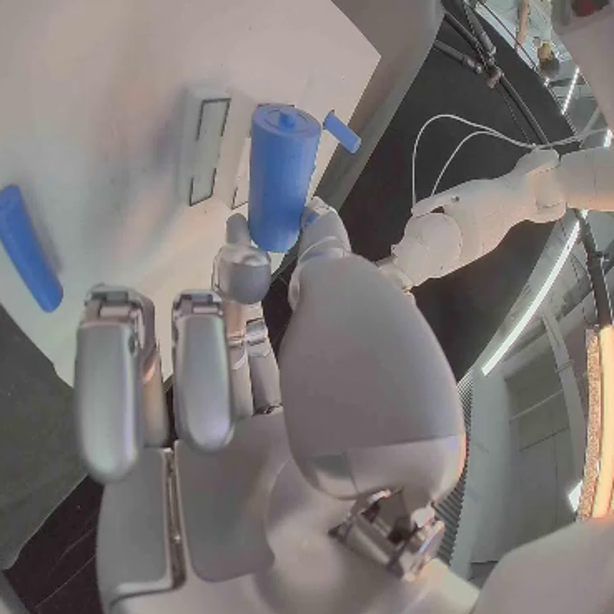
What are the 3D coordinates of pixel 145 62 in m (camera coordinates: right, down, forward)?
(-0.064, -0.077, 0.053)

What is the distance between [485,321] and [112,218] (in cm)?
133.9

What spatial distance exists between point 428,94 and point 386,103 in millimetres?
263

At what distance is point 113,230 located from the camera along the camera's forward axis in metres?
0.090

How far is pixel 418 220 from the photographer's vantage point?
0.340m

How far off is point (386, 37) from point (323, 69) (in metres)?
0.151

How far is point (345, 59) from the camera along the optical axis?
166 mm

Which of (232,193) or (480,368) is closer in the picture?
(232,193)

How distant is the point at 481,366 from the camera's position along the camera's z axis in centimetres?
187.2

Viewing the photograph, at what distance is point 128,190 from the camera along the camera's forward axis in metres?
0.085

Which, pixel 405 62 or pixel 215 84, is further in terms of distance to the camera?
pixel 405 62

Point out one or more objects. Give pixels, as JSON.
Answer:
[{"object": "blue cylinder", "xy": [277, 178]}]

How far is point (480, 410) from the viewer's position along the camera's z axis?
1607 millimetres

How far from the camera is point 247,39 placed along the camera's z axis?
0.082 m

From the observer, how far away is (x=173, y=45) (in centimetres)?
5.7

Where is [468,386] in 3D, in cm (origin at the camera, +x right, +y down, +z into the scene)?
(144.6, 59.9, 171.1)

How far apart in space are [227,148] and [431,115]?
28.45 inches

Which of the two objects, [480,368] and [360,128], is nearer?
[360,128]
